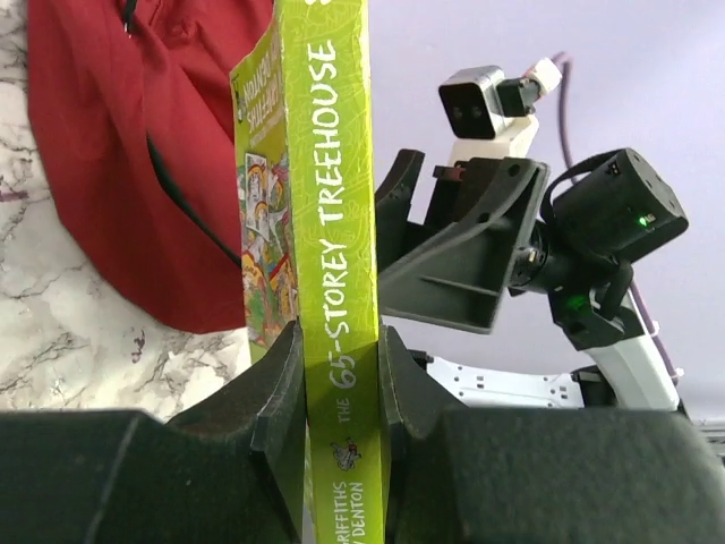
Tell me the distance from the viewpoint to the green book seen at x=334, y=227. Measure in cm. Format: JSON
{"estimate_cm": 12}
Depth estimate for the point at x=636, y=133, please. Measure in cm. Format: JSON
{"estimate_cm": 69}
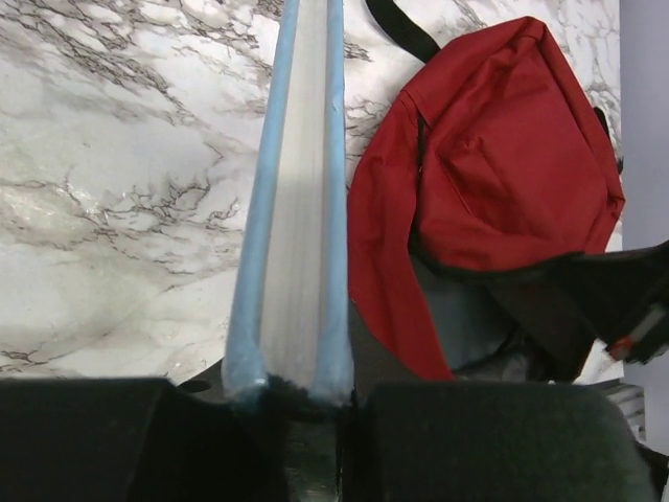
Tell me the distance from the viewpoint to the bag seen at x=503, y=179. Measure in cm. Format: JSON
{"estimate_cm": 39}
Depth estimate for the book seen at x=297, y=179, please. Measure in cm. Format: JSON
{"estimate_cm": 9}
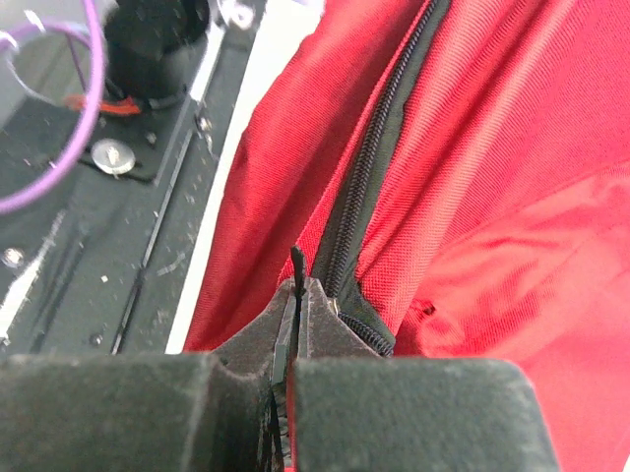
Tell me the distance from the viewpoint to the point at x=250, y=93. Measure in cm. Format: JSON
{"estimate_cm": 40}
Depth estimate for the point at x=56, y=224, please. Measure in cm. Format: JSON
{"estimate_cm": 27}
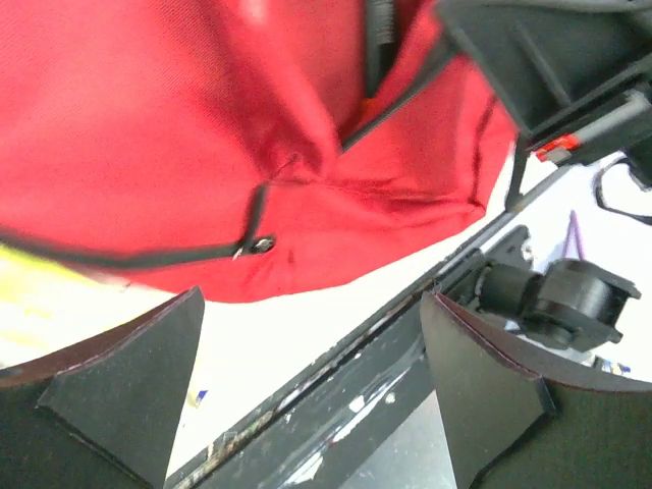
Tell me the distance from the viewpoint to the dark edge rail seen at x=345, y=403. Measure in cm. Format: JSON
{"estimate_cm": 40}
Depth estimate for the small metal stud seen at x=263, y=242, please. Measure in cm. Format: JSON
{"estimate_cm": 26}
